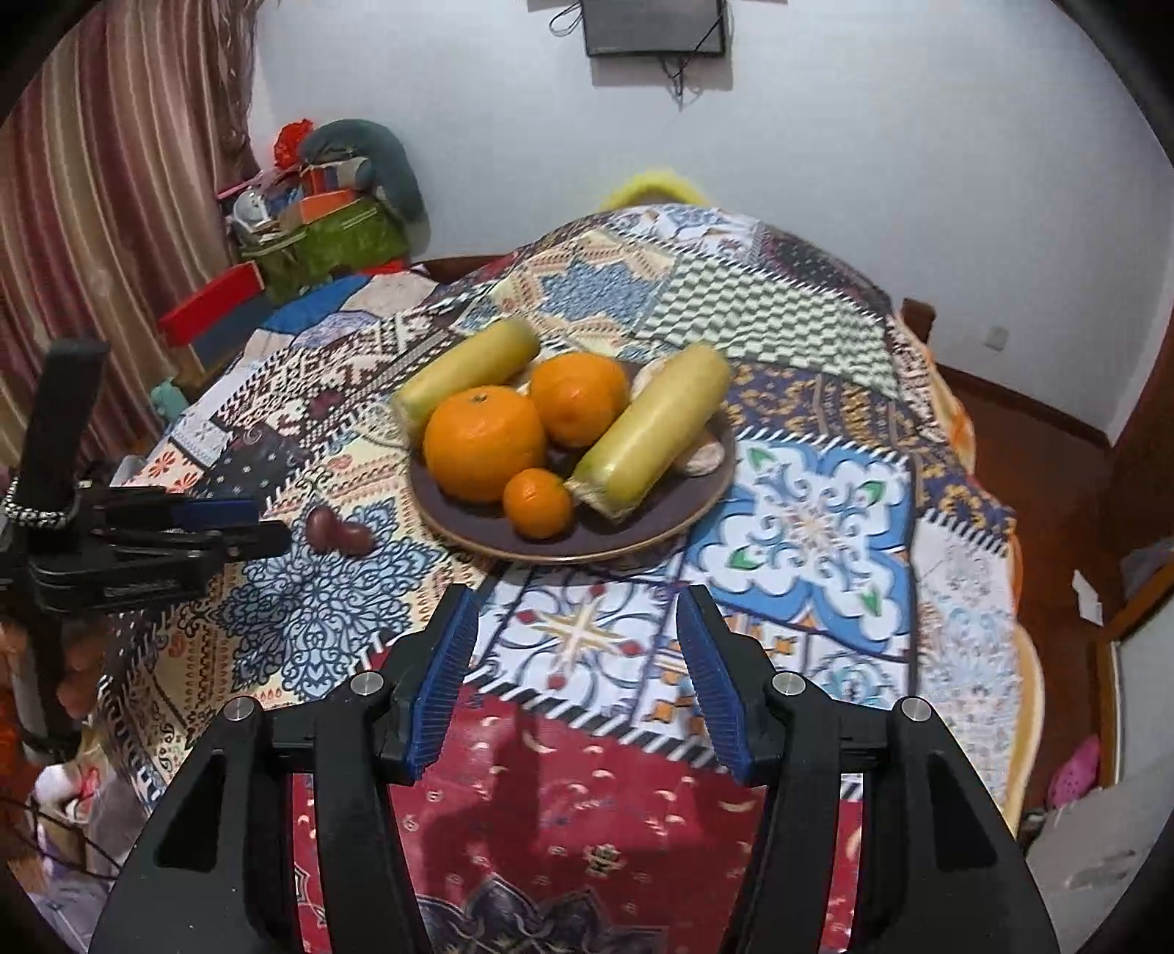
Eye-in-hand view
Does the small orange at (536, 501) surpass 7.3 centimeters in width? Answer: No
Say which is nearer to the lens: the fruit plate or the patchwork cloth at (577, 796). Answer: The patchwork cloth
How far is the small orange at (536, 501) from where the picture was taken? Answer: About 20.7 centimeters
